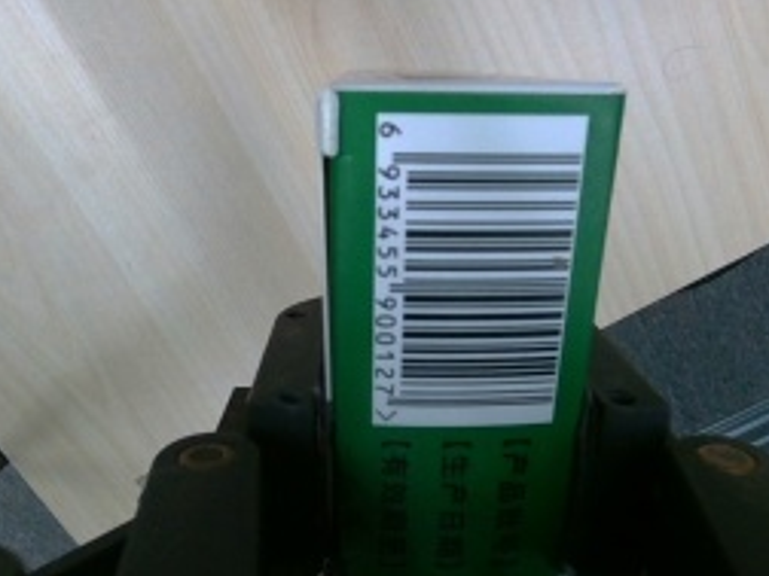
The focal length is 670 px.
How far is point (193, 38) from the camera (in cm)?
28.9
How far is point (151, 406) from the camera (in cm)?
34.2
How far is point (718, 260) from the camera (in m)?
0.342
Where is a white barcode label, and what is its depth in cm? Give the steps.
Pixel: (480, 172)
Opposite edges: (476, 423), (482, 116)
Apparent size = √((482 - 476)² + (423 - 116)²) = 307 px
Real size ≈ 3.4 cm
Depth = focal length × real size / apparent size = 670 × 3.4 / 307 = 7.4 cm
